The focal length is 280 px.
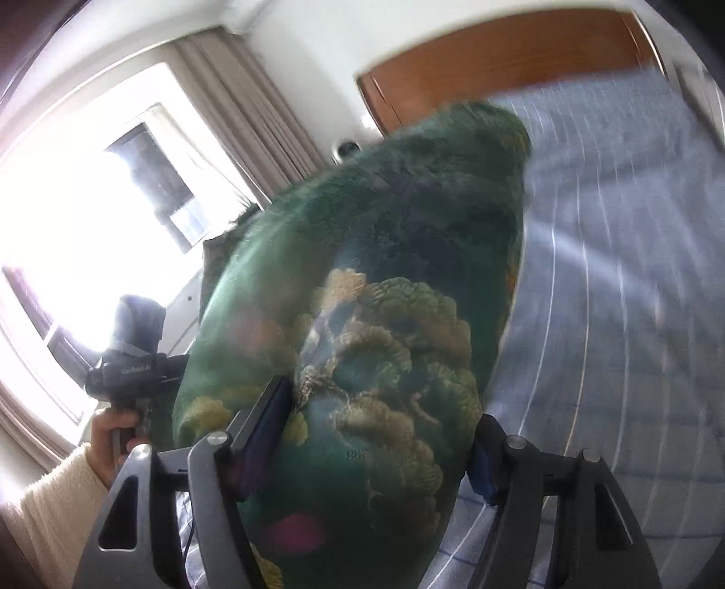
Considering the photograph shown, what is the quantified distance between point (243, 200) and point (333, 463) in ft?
7.986

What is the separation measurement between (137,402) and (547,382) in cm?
35.7

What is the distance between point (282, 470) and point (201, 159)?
283.4 cm

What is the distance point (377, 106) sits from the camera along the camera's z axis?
1.347 metres

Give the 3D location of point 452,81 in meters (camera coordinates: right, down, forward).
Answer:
(0.438, -1.183, 1.023)

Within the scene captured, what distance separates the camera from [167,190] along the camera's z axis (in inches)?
82.64

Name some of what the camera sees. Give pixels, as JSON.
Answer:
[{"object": "wooden headboard", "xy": [498, 59]}]

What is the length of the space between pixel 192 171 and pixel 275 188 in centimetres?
115.9

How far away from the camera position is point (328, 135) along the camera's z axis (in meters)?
1.848

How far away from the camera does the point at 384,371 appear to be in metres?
0.087

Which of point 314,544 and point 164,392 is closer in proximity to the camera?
point 314,544

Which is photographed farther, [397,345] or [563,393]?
[563,393]

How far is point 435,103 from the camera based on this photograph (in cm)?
116.5

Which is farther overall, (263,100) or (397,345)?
(263,100)

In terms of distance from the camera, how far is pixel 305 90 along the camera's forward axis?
1.623 meters

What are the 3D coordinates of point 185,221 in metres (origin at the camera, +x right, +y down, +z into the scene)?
(-1.801, -0.892, 2.243)

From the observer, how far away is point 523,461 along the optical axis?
64 mm

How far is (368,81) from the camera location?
4.158 feet
